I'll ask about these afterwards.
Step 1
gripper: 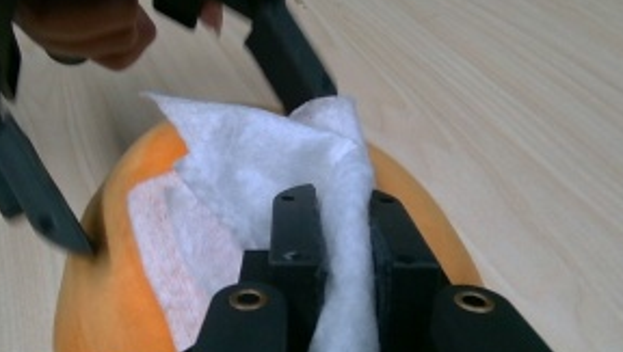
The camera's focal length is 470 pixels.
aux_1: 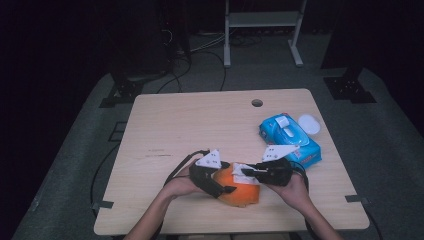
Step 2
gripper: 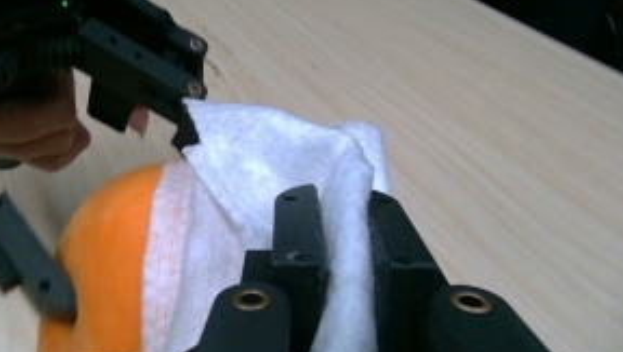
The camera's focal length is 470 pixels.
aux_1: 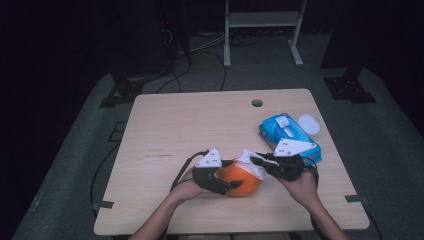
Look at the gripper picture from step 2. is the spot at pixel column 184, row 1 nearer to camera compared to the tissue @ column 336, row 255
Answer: no
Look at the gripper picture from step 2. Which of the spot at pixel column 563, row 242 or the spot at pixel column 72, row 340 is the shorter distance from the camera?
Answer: the spot at pixel column 72, row 340
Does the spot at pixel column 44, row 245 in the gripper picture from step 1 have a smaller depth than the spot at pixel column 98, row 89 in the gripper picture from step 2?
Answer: no
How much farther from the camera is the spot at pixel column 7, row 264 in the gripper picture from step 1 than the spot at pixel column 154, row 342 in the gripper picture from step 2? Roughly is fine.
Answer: 0.12 meters
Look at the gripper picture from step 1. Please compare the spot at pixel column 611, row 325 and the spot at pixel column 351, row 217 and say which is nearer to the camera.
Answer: the spot at pixel column 351, row 217
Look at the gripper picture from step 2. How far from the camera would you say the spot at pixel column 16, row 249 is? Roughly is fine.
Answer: 0.12 meters
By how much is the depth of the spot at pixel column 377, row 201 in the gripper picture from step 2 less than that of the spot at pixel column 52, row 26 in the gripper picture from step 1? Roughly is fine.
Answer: 0.06 meters
